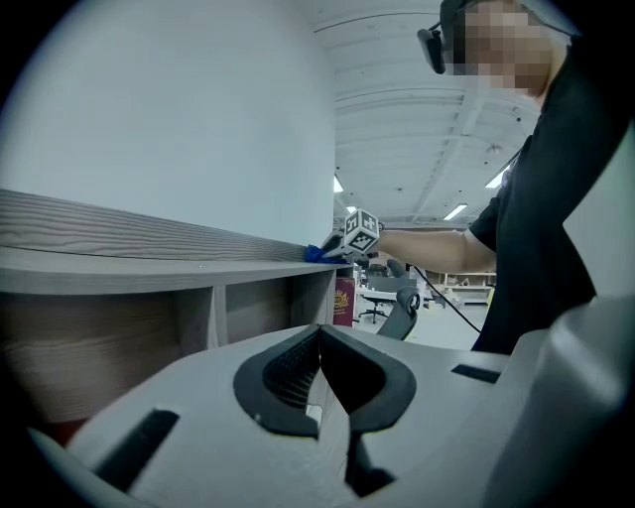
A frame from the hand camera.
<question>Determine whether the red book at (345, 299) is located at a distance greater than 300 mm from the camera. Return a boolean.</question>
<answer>True</answer>
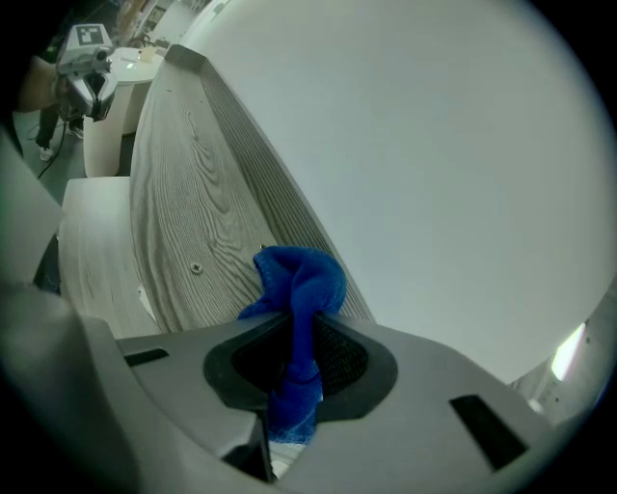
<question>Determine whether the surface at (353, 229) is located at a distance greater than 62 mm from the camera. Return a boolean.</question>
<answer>True</answer>
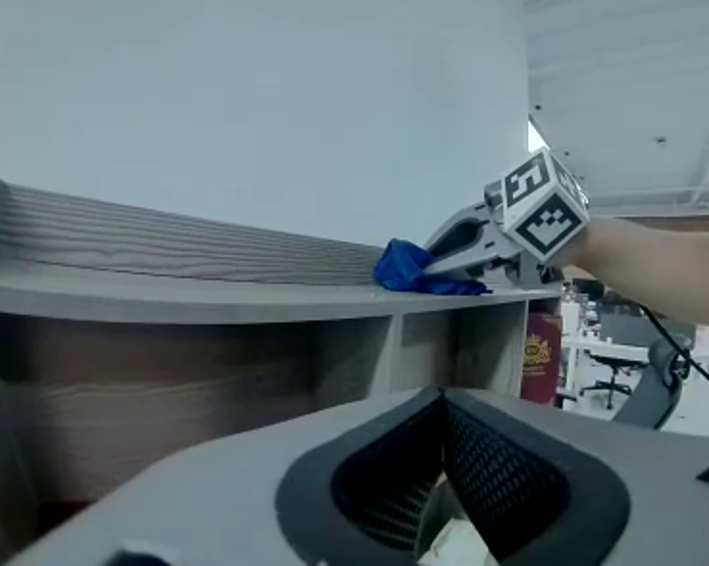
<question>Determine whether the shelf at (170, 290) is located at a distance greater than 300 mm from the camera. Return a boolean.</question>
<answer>False</answer>
